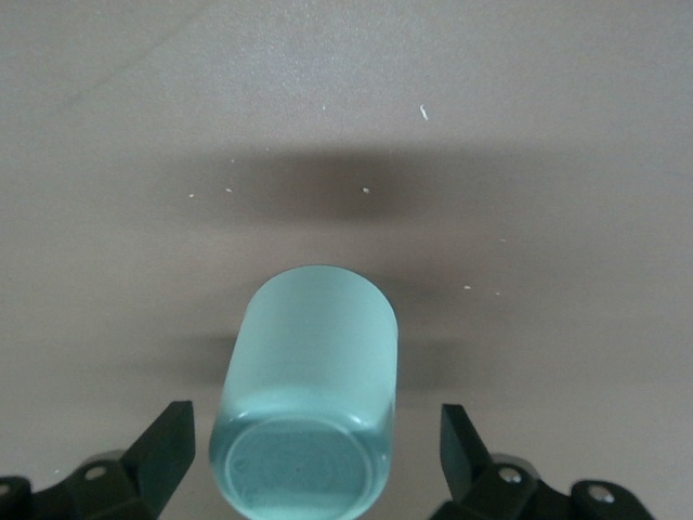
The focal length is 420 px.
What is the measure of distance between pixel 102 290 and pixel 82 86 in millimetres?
90

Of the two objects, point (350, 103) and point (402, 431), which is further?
point (402, 431)

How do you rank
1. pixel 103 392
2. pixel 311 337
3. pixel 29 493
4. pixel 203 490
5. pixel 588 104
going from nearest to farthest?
pixel 29 493 < pixel 311 337 < pixel 588 104 < pixel 103 392 < pixel 203 490

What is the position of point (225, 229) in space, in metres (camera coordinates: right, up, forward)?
(-0.055, 0.014, 0.186)

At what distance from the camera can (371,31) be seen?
16.0cm

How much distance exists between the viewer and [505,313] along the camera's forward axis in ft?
0.652

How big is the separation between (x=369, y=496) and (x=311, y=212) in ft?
0.365

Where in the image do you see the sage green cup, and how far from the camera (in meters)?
(309, 401), 0.119 meters

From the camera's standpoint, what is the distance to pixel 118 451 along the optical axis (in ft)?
0.701

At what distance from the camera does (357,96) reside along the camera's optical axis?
0.551ft

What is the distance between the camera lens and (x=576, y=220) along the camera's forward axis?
0.603 feet

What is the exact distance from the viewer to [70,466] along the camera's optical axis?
23.1 centimetres

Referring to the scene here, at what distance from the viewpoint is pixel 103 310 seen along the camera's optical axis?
200 millimetres

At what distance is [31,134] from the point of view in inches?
6.83

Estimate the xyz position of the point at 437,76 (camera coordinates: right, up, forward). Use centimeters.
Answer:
(3.5, 7.3, 16.5)

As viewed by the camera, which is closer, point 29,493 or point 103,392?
point 29,493

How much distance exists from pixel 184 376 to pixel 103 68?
0.143m

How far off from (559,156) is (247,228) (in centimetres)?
13.7
